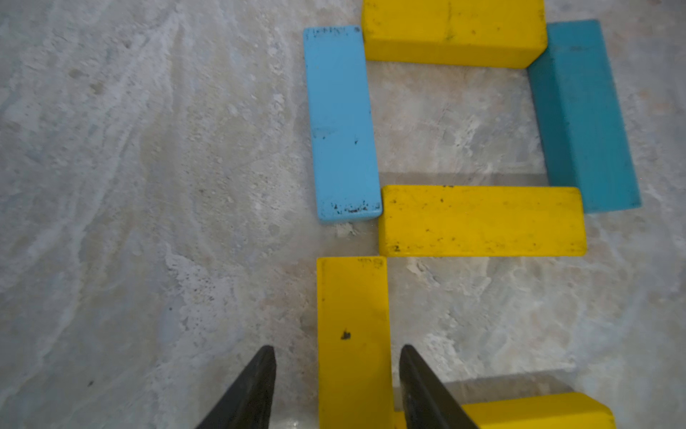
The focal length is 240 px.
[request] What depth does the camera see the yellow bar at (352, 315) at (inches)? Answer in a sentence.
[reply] The yellow bar at (352, 315) is at a depth of 3.9 inches.
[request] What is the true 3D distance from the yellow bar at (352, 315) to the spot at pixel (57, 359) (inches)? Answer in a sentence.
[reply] A straight line from the yellow bar at (352, 315) to the spot at pixel (57, 359) would be 5.2 inches long.
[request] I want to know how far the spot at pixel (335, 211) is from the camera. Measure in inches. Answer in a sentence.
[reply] Relative to the camera, the spot at pixel (335, 211) sits at a depth of 4.1 inches.
